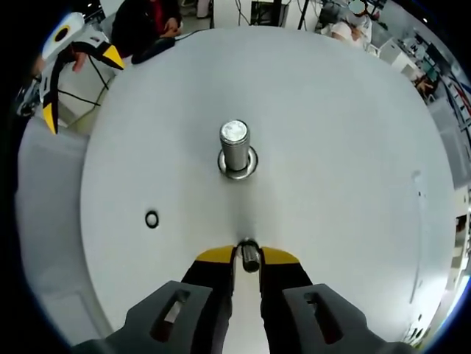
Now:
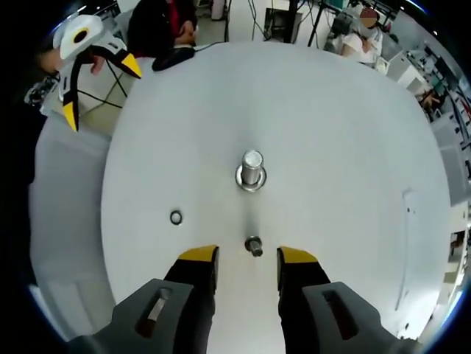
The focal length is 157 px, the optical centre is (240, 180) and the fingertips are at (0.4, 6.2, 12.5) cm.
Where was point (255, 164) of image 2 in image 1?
[236, 136]
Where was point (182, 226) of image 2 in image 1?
[159, 228]
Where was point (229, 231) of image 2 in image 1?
[215, 232]
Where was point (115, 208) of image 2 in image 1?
[94, 212]
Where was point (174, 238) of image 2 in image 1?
[151, 243]
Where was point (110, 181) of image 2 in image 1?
[88, 184]
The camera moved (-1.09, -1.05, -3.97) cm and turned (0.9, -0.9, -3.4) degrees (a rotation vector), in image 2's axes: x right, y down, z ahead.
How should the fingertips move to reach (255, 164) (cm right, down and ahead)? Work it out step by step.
Match in image 1: (236, 136)
Lens distortion: small
With the camera's turn undone = (236, 136) rotated by (-0.9, 0.9, 3.4) degrees = (241, 139)
Disparity in y = 139 - 164 = -25 px
Pixels from centre = 139 - 180 = -41 px
Depth = (focal length * move down - pixels from centre * move ahead) / disparity = (157 * (-1.05) - (-41) * (-3.97)) / (-25) = (-164.85 - 162.77) / (-25) = -327.62 / (-25) = 13.1 cm
Right of the camera = (x - centre x) * depth / focal length = (255 - 240) * 13.1 / 157 = 1.3 cm
Down from the camera = (y - centre y) * depth / focal length = (164 - 180) * 13.1 / 157 = -1.3 cm
From the fingertips = (right, down, depth) - fingertips = (1.3, -1.3, 13.1) - (0.4, 6.2, 12.5) = (0.9, -7.5, 0.6) cm
Between the fingers? no
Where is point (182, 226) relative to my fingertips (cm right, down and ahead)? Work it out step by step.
Match in image 1: (159, 228)
Lens distortion: too large to triangulate
Depth ~ 18.2 cm
Right of the camera ~ -7.3 cm
Down from the camera ~ 5.8 cm
From the fingertips = (right, down, depth) - fingertips = (-7.3, 5.8, 18.2) - (0.4, 6.2, 12.5) = (-7.7, -0.4, 5.7) cm
Between the fingers? no
